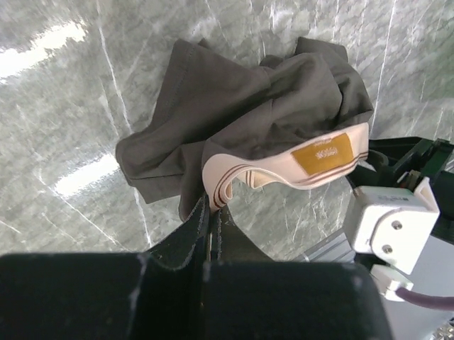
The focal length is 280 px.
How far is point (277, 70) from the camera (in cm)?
23.5
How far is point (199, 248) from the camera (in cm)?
8.3
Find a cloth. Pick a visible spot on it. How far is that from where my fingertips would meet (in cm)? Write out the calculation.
Where the fingertips would meet: at (214, 204), depth ≈ 14.9 cm
Cloth: at (284, 120), depth ≈ 23.6 cm
Ahead = object depth − fingertip depth = 23.6 − 14.9 = 8.7 cm
Right of the fingertips ≈ 5.6 cm
Down from the fingertips ≈ -6.1 cm
Straight-line distance = √(ahead² + right² + down²) = √(8.7² + 5.6² + (-6.1)²) = 12.0 cm
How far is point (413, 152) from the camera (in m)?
0.24
